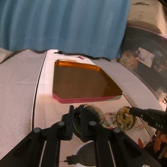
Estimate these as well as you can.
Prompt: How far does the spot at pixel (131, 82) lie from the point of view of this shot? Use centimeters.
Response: 44.1 centimeters.

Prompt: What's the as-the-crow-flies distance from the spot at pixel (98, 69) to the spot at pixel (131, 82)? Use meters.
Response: 0.230 meters.

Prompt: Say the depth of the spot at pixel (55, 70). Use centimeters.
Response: 32.3 centimeters.

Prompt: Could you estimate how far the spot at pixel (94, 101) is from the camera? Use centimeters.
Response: 22.7 centimeters.

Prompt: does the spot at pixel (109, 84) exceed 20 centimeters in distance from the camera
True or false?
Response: True.

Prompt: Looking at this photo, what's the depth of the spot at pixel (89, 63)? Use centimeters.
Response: 50.3 centimeters.

